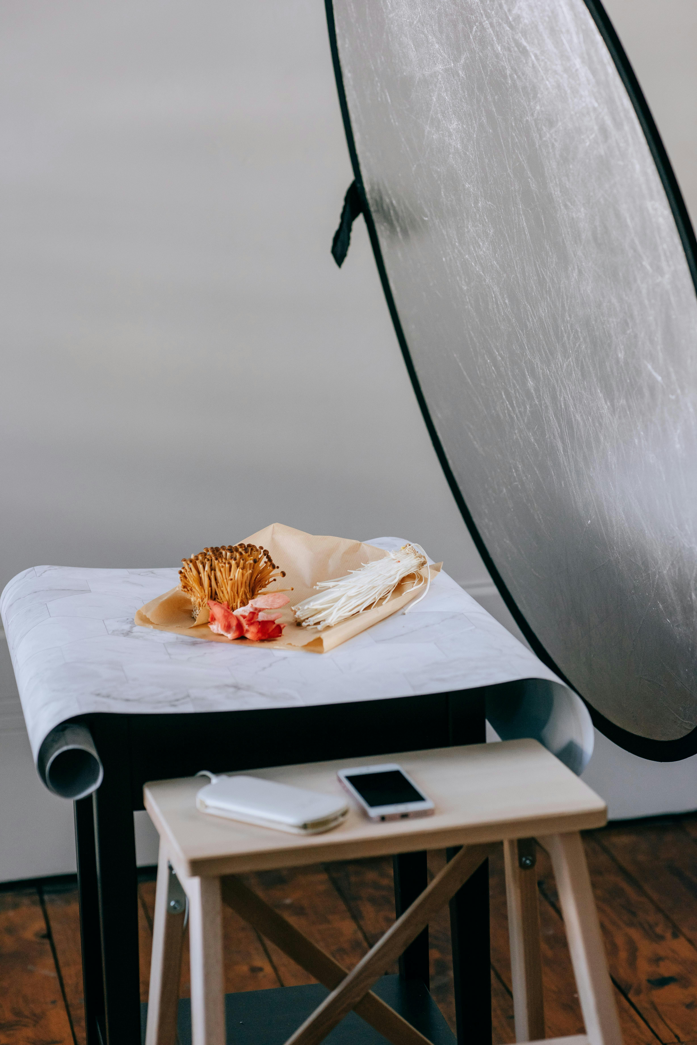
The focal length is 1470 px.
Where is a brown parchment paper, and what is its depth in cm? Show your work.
Location: (301, 579)
Edge pixels: (136, 619), (441, 564)
Apparent span = √((441 − 136)² + (619 − 564)²) = 310 px
Actual span ≈ 35.2 cm
Distance = focal length × actual span / apparent span = 1470 × 35.2 / 310 = 166.9 cm
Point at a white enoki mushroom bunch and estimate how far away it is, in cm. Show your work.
Location: (363, 588)
Edge pixels: (296, 619), (425, 558)
Apparent span = √((425 − 296)² + (619 − 558)²) = 143 px
Actual span ≈ 15.4 cm
Distance = focal length × actual span / apparent span = 1470 × 15.4 / 143 = 158.3 cm
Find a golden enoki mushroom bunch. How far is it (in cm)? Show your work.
Location: (227, 575)
Edge pixels: (180, 584), (282, 569)
Apparent span = √((282 − 180)² + (584 − 569)²) = 103 px
Actual span ≈ 11.0 cm
Distance = focal length × actual span / apparent span = 1470 × 11.0 / 103 = 157.0 cm
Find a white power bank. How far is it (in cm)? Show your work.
Location: (272, 805)
Edge pixels: (198, 793), (347, 815)
Apparent span = √((347 − 198)² + (815 − 793)²) = 151 px
Actual span ≈ 12.6 cm
Distance = focal length × actual span / apparent span = 1470 × 12.6 / 151 = 122.7 cm
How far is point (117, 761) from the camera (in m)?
1.35
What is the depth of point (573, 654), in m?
1.69
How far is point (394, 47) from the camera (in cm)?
176.9
